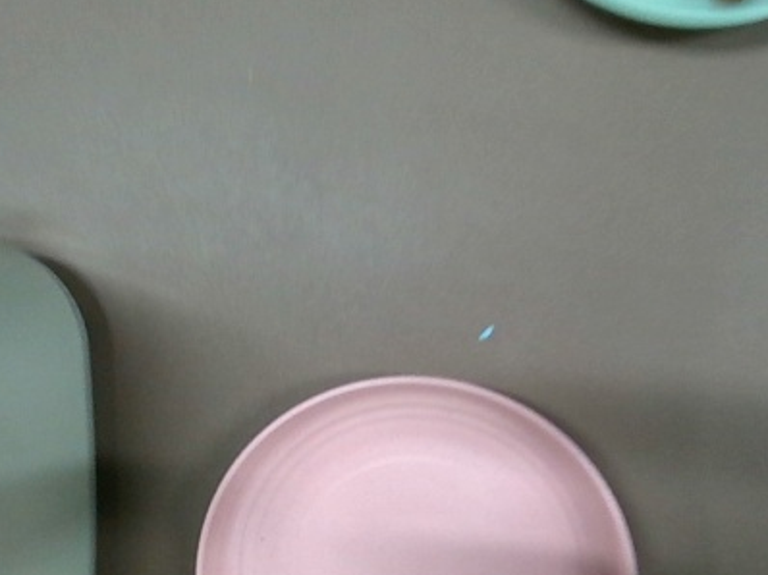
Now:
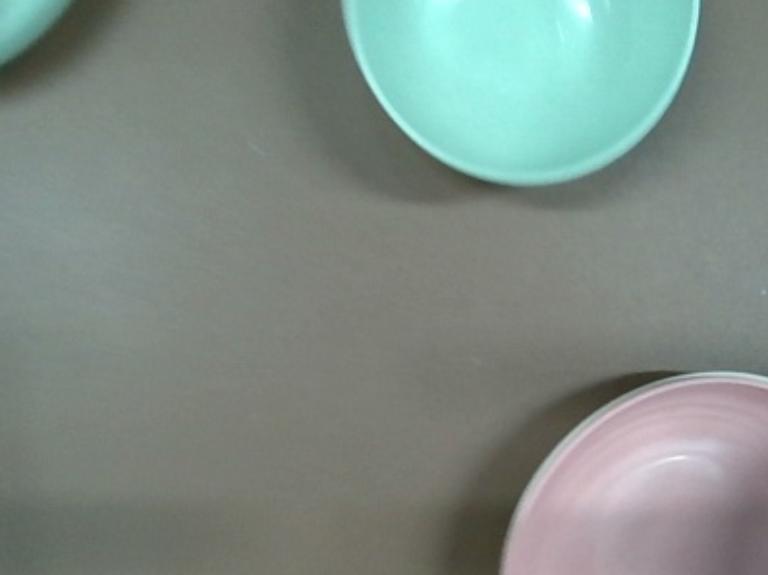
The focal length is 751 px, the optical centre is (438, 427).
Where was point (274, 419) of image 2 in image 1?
out of view
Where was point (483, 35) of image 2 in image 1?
out of view
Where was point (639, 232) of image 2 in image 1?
out of view
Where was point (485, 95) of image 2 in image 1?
out of view
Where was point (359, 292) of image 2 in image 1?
out of view
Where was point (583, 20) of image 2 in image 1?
out of view
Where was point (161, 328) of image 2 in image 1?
out of view
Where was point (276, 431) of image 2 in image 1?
out of view
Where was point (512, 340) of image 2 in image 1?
out of view
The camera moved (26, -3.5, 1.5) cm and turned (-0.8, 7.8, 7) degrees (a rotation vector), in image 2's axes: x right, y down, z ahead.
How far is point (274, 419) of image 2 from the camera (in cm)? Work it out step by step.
Same point in image 1: out of view, so can't triangulate
Depth by eye: about 34.6 cm
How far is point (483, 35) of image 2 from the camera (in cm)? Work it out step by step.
Same point in image 1: out of view, so can't triangulate
Depth by eye: about 31.5 cm
